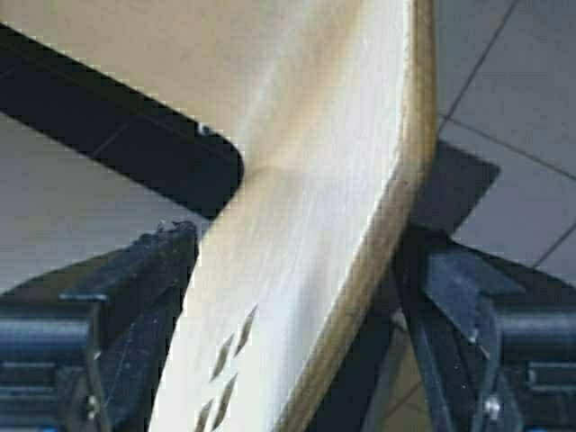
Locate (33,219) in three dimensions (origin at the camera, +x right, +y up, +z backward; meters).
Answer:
(-0.443, -0.027, -0.930)

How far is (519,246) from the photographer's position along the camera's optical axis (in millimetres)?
1059

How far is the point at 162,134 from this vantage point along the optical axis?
1.150 meters

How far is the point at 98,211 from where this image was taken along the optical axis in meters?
0.981

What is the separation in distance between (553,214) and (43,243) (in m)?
0.839

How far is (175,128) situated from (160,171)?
10.4 cm

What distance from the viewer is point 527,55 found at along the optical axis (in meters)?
0.836

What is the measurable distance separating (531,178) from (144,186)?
0.674m

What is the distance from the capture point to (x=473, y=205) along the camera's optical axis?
3.413ft

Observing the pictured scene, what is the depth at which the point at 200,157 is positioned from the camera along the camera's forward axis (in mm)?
1157

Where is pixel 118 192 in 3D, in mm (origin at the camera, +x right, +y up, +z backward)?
(-338, 18, -1023)

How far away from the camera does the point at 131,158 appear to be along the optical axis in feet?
3.559

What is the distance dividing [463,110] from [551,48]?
0.163 m

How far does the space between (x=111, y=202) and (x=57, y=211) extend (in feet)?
0.289

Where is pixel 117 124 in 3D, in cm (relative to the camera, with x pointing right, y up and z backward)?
(-37.1, 14.9, -111.5)

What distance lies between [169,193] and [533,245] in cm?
67.0

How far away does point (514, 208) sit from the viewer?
1.012 meters

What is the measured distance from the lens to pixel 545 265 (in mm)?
1057
